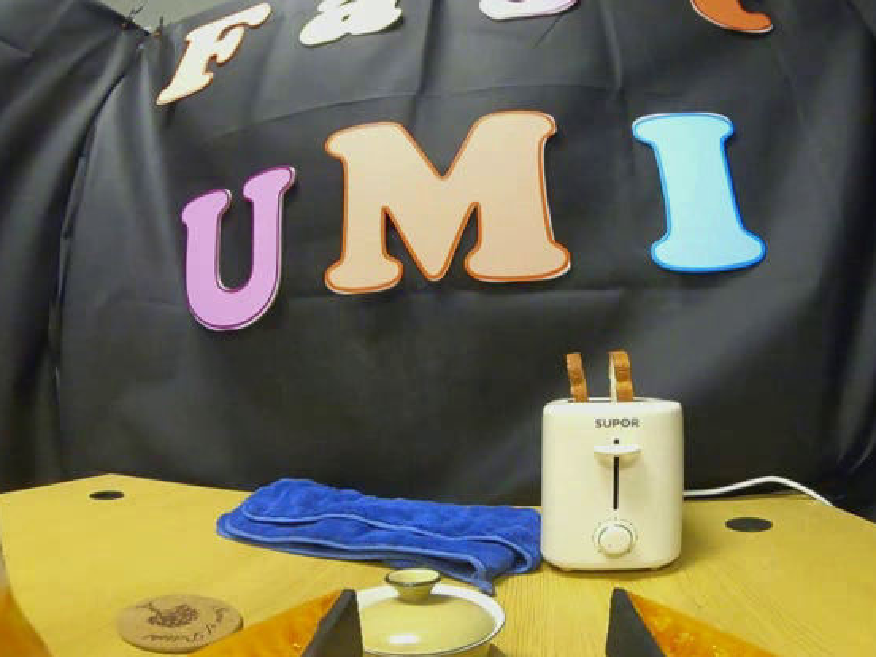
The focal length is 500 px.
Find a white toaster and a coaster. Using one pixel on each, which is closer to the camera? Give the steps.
White toaster: at (608, 440), depth: about 41.0 cm
Coaster: at (170, 622), depth: about 26.1 cm
Comparison: 26.1 < 41.0
Answer: coaster
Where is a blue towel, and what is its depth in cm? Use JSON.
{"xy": [473, 543], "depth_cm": 43.7}
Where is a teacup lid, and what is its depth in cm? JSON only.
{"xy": [424, 622], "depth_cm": 20.8}
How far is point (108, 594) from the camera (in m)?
0.290
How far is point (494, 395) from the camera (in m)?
0.751
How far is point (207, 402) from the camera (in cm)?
82.9
